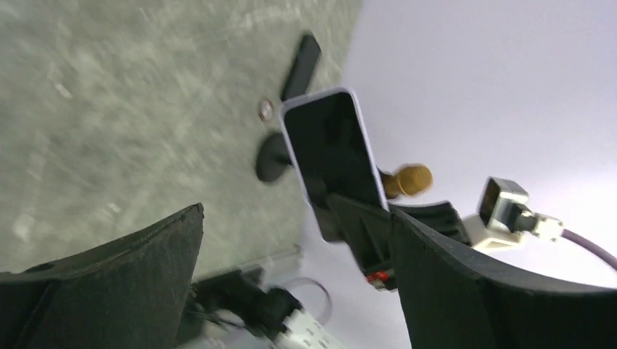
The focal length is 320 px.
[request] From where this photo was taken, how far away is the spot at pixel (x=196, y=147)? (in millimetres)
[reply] 462 millimetres.
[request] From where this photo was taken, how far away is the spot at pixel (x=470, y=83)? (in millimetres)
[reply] 709 millimetres.
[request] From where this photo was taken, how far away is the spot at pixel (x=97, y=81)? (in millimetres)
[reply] 326 millimetres.
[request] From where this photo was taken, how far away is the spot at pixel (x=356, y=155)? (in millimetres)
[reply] 291 millimetres.
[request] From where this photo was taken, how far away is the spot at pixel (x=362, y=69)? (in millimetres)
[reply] 824 millimetres.
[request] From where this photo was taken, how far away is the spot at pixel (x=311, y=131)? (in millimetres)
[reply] 293 millimetres.
